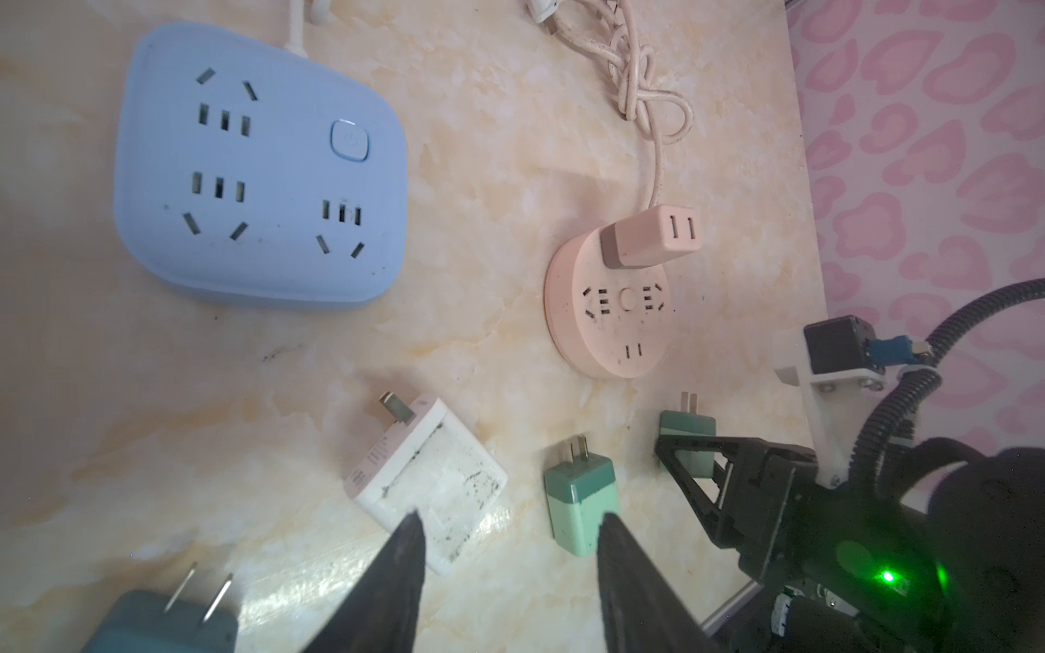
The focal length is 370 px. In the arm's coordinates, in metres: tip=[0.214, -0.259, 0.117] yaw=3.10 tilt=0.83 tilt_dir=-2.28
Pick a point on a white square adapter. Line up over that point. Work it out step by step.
White square adapter: pixel (426, 470)
Spot straight below the gripper: (411, 473)
Error right in the image ~ 0.006 m
Error up in the image ~ 0.000 m
Image right, in the arm's axes = (cos(yaw), sin(yaw)) = (cos(3.10), sin(3.10)) = (-0.999, 0.042)
Image up, in the arm's axes = (-sin(yaw), cos(yaw)) = (-0.042, -0.999)
Move = error right * image right + error up * image up = 0.006 * (-0.999, 0.042) + 0.000 * (-0.042, -0.999) = (-0.006, 0.000) m
Target = tip + move = (0.214, -0.259) + (-0.006, 0.000) = (0.208, -0.259) m
Length of the move = sqrt((-0.006)**2 + 0.000**2) = 0.006 m
Lined up to begin with (within 0.02 m)? 0.006 < 0.02, so yes
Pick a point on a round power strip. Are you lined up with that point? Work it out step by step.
Round power strip: pixel (607, 309)
Spot straight below the gripper: (411, 473)
Error right in the image ~ 0.127 m
Error up in the image ~ 0.080 m
Image right, in the arm's axes = (cos(yaw), sin(yaw)) = (cos(3.10), sin(3.10)) = (-0.999, 0.042)
Image up, in the arm's axes = (-sin(yaw), cos(yaw)) = (-0.042, -0.999)
Move = error right * image right + error up * image up = 0.127 * (-0.999, 0.042) + 0.080 * (-0.042, -0.999) = (-0.130, -0.075) m
Target = tip + move = (0.214, -0.259) + (-0.130, -0.075) = (0.084, -0.334) m
Length of the move = sqrt((-0.130)**2 + (-0.075)**2) = 0.150 m
Lined up (within 0.02 m)? 0.150 >= 0.02, so no
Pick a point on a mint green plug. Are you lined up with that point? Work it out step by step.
Mint green plug: pixel (578, 481)
Spot straight below the gripper: (411, 473)
Error right in the image ~ 0.102 m
Error up in the image ~ -0.018 m
Image right, in the arm's axes = (cos(yaw), sin(yaw)) = (cos(3.10), sin(3.10)) = (-0.999, 0.042)
Image up, in the arm's axes = (-sin(yaw), cos(yaw)) = (-0.042, -0.999)
Move = error right * image right + error up * image up = 0.102 * (-0.999, 0.042) + (-0.018) * (-0.042, -0.999) = (-0.101, 0.022) m
Target = tip + move = (0.214, -0.259) + (-0.101, 0.022) = (0.113, -0.237) m
Length of the move = sqrt((-0.101)**2 + 0.022**2) = 0.103 m
Lined up (within 0.02 m)? 0.103 >= 0.02, so no
